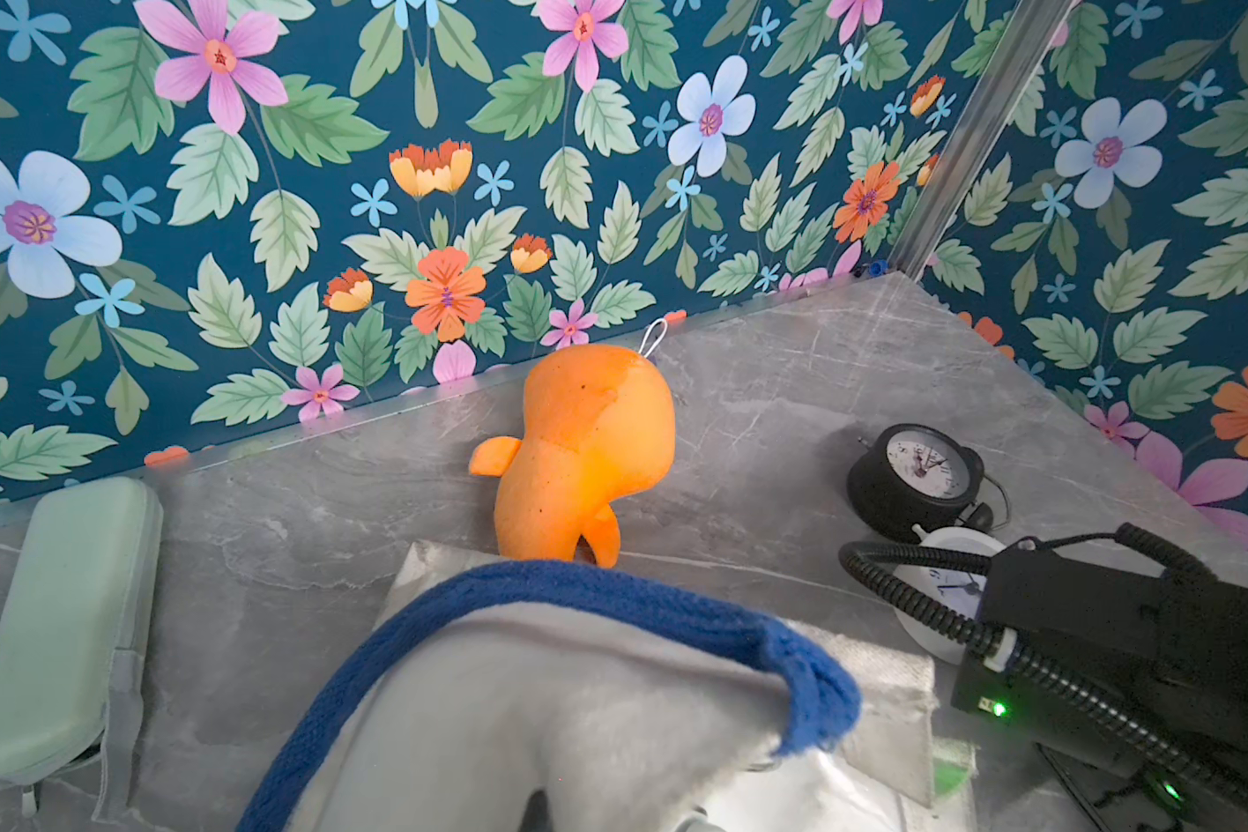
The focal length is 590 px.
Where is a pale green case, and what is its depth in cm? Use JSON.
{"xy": [57, 702], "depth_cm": 32.4}
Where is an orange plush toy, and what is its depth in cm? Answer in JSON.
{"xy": [598, 444], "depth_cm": 40.7}
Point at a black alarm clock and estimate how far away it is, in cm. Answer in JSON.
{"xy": [916, 481], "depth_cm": 46.0}
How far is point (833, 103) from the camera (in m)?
0.537
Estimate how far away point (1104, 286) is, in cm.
56.7
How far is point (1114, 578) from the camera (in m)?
0.226
